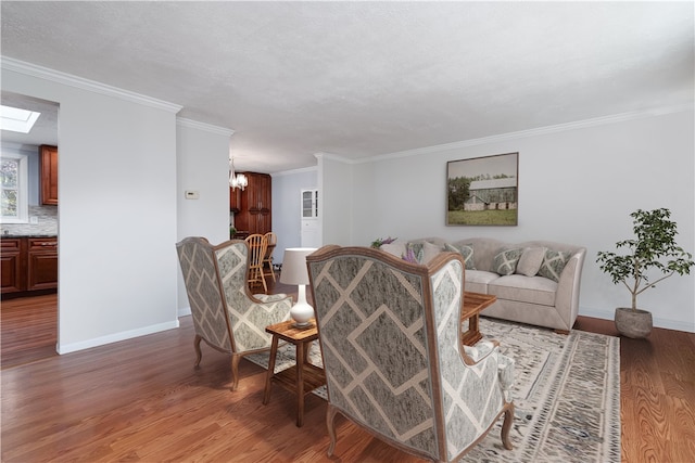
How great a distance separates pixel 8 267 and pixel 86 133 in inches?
135

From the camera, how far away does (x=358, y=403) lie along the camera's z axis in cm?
141

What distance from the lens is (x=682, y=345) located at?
3.09m

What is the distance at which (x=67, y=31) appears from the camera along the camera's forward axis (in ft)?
7.14

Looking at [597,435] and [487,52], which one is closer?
[597,435]

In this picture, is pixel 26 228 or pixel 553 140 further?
pixel 26 228

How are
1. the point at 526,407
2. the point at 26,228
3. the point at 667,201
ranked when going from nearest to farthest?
1. the point at 526,407
2. the point at 667,201
3. the point at 26,228

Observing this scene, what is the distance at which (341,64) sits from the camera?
8.55 ft

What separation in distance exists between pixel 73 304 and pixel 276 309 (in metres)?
1.96

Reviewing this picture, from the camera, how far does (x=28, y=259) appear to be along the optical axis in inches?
194

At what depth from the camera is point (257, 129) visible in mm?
4422

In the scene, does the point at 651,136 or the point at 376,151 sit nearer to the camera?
the point at 651,136

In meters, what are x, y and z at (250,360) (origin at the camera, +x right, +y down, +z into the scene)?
(-0.82, 1.09, 2.74)

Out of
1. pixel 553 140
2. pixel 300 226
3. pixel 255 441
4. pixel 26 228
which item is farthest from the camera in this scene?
pixel 300 226

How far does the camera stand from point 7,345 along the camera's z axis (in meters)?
3.05

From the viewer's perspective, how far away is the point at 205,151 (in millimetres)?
4207

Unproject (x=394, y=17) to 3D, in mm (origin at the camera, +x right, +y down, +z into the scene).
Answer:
(292, -1321, 2012)

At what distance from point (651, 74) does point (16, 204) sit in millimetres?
8383

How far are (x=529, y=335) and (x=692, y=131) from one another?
279 centimetres

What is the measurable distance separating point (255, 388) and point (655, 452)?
227 centimetres

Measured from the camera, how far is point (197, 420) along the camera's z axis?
1.90 metres

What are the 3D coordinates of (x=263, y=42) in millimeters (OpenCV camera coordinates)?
(-591, -1327, 2289)

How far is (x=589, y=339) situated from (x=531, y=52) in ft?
8.95
